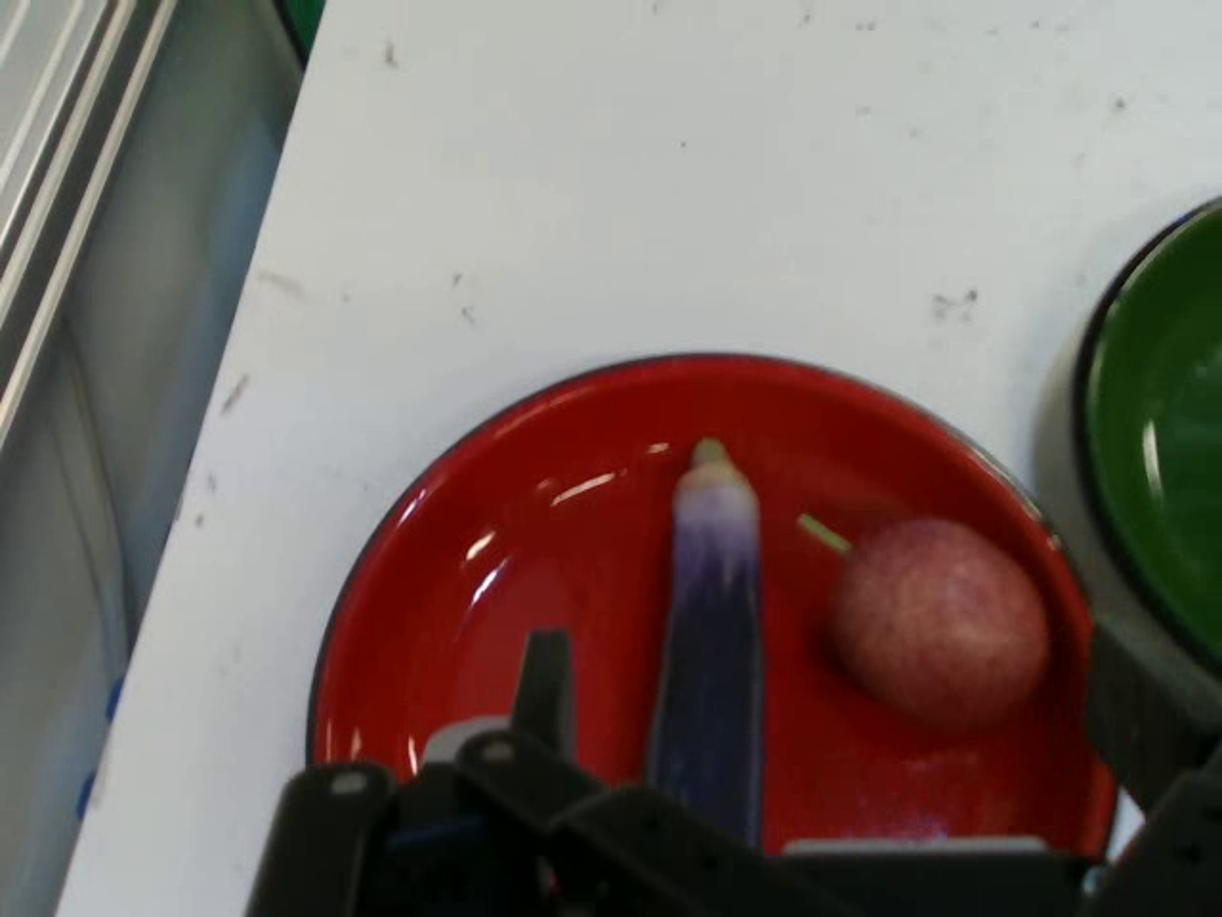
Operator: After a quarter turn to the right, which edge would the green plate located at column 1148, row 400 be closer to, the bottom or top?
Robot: bottom
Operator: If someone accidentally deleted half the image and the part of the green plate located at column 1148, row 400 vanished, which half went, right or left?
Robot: right
